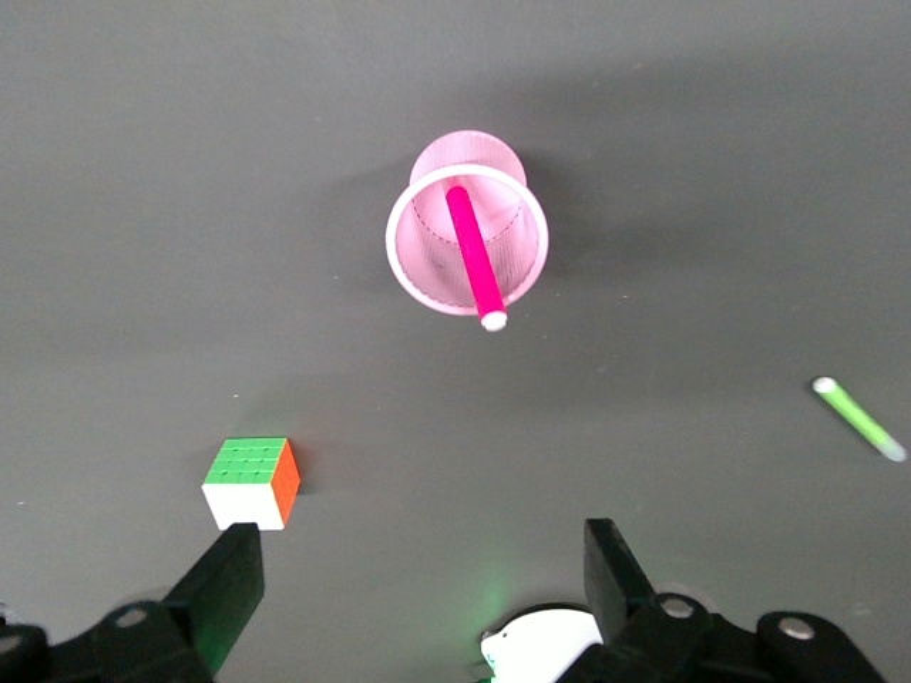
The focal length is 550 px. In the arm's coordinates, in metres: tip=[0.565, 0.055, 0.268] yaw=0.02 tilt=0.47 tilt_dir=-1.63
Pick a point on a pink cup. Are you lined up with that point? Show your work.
Pink cup: at (470, 160)
Spot straight below the gripper: (456, 230)
Error right in the image ≈ 0.011 m
Error up in the image ≈ 0.065 m
Image right, in the arm's axes = (cos(yaw), sin(yaw)) = (cos(0.02), sin(0.02)) = (1.000, 0.020)
Image up, in the arm's axes = (-sin(yaw), cos(yaw)) = (-0.020, 1.000)
Move = error right × image right + error up × image up = 0.011 × (1.000, 0.020) + 0.065 × (-0.020, 1.000) = (0.010, 0.065) m
Goal = tip + move = (0.565, 0.055) + (0.010, 0.065) = (0.575, 0.120) m
Length of the move = √(0.010² + 0.065²) = 0.066 m
Lined up (within 0.02 m)? 0.066 ≥ 0.02, so no
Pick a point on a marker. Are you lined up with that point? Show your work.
Marker: at (827, 387)
Spot straight below the gripper: (456, 230)
Error right in the image ≈ 0.314 m
Error up in the image ≈ -0.145 m
Image right, in the arm's axes = (cos(yaw), sin(yaw)) = (cos(0.02), sin(0.02)) = (1.000, 0.020)
Image up, in the arm's axes = (-sin(yaw), cos(yaw)) = (-0.020, 1.000)
Move = error right × image right + error up × image up = 0.314 × (1.000, 0.020) + (-0.145) × (-0.020, 1.000) = (0.317, -0.139) m
Goal = tip + move = (0.565, 0.055) + (0.317, -0.139) = (0.882, -0.084) m
Length of the move = √(0.317² + (-0.139)²) = 0.346 m
Lined up (within 0.02 m)? 0.346 ≥ 0.02, so no
